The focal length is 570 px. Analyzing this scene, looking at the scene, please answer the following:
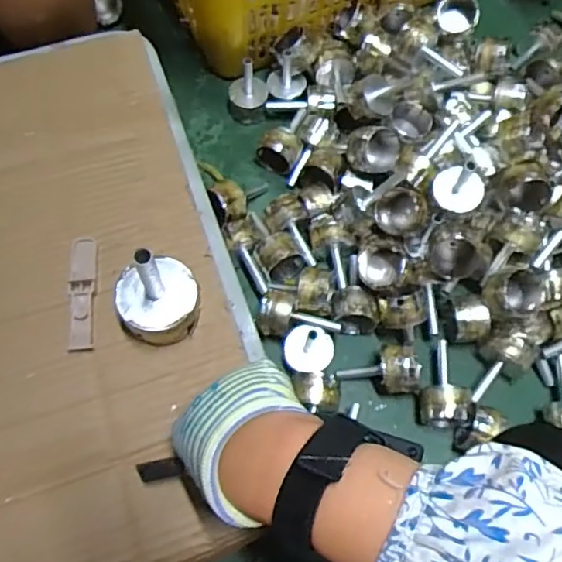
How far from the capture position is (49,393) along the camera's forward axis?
44.8 centimetres

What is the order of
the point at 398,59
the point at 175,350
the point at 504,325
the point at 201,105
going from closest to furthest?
the point at 175,350
the point at 504,325
the point at 398,59
the point at 201,105

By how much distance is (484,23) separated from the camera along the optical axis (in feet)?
3.385

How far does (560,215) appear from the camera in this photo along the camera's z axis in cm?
74.8

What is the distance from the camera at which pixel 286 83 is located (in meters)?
0.894

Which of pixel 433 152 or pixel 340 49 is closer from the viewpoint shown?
pixel 433 152

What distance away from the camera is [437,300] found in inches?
30.36

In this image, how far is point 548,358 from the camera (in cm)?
74.5

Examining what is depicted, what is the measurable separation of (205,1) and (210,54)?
3.91 inches

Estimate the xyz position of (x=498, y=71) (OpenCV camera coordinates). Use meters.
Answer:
(0.321, -0.309, 0.835)

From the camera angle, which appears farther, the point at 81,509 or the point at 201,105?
the point at 201,105

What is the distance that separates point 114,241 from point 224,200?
301 mm

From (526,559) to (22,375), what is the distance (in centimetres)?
38.3

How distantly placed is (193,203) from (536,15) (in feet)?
2.814

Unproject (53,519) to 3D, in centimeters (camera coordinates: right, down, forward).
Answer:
(-16.6, 17.4, 41.3)

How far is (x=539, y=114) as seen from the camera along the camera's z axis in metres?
0.830

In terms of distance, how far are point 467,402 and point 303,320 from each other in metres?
0.226

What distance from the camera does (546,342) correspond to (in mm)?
737

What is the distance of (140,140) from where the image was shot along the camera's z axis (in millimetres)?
535

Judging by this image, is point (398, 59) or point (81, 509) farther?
point (398, 59)

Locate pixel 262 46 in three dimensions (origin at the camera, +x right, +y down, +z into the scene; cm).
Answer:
(-3.1, -37.7, 91.1)

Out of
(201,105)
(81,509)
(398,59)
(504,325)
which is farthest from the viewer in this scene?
(201,105)

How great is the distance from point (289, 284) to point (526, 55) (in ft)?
1.850
